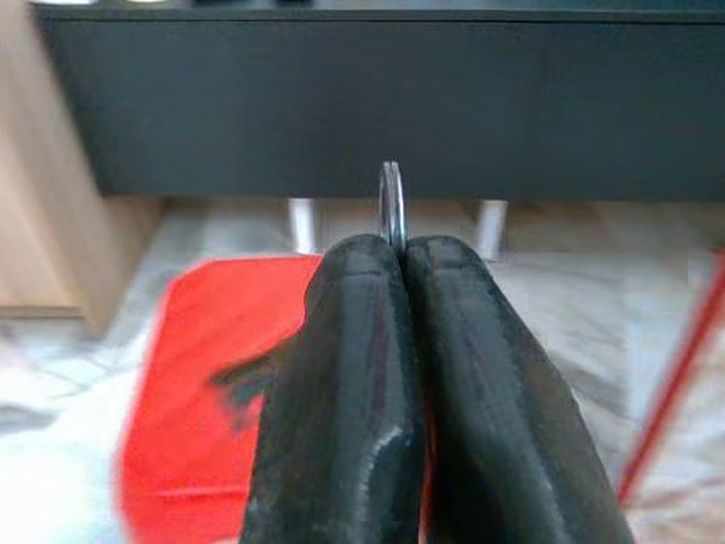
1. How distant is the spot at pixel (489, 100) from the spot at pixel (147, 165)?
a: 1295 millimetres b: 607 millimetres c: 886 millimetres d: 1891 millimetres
b: 607 millimetres
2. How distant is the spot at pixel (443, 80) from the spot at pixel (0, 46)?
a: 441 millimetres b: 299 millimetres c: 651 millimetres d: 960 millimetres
c: 651 millimetres
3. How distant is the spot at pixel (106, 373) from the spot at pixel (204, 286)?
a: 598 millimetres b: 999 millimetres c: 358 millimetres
a: 598 millimetres
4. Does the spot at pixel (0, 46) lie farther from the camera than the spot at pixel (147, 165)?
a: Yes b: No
b: No
